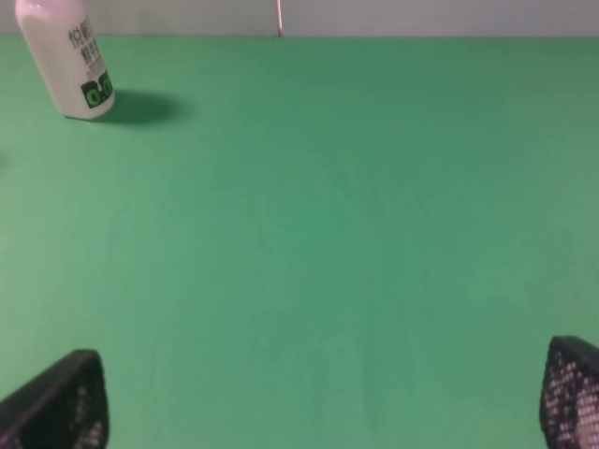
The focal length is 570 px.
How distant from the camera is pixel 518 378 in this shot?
1.244 feet

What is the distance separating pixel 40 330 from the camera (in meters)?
0.409

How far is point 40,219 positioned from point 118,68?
0.731ft

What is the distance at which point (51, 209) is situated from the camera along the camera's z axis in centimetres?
48.9

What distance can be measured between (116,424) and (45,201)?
223 mm

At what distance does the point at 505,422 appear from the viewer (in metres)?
0.360

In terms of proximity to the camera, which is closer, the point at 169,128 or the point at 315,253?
the point at 315,253

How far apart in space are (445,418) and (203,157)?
0.308 metres

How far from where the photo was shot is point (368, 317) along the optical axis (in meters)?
0.411

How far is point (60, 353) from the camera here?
0.398 meters

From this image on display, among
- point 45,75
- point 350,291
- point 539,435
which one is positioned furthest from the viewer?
point 45,75

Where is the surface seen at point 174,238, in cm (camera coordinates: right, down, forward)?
(-10.3, 1.1, 46.4)

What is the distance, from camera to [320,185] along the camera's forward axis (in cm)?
50.2

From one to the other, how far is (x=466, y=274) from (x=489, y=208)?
0.249 feet

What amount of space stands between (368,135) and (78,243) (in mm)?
277

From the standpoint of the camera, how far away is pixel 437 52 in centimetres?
63.8

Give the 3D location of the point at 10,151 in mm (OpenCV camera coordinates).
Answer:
(-272, -70, 540)

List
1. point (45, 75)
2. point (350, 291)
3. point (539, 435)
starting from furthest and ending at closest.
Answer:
point (45, 75)
point (350, 291)
point (539, 435)

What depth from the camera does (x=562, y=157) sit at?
0.520m

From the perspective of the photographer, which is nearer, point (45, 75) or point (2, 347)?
point (2, 347)

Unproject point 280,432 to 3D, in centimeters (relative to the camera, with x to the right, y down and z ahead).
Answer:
(-1.3, 12.9, 35.8)

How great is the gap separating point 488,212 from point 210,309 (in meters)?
0.241

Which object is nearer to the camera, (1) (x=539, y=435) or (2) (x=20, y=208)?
(1) (x=539, y=435)
